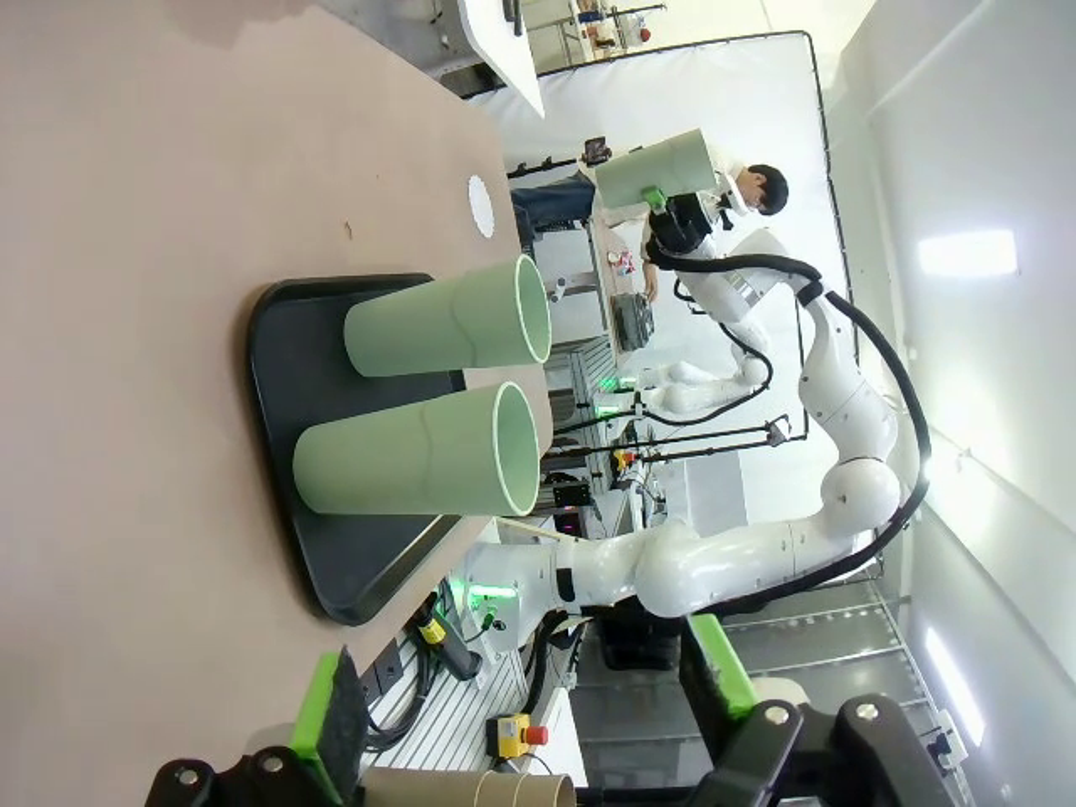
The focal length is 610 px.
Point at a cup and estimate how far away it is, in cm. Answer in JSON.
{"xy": [483, 318], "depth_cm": 42.2}
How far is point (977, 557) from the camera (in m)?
2.783
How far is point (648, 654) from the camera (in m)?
2.955
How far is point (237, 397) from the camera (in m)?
0.357
